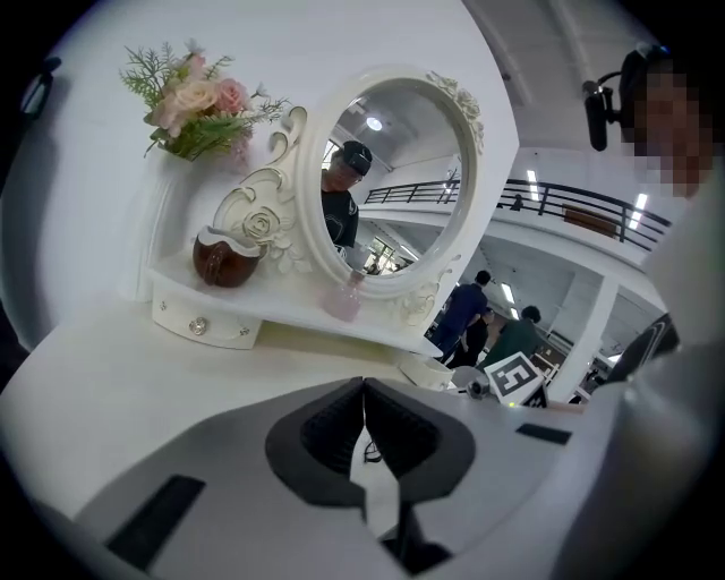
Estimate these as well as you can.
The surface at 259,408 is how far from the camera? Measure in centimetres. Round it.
About 6 centimetres
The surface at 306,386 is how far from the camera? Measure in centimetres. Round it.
About 26 centimetres
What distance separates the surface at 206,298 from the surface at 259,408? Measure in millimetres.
About 194 millimetres
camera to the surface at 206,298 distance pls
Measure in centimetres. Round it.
About 17 centimetres
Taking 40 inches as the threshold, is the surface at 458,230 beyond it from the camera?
No
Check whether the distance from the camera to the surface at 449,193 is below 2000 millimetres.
No
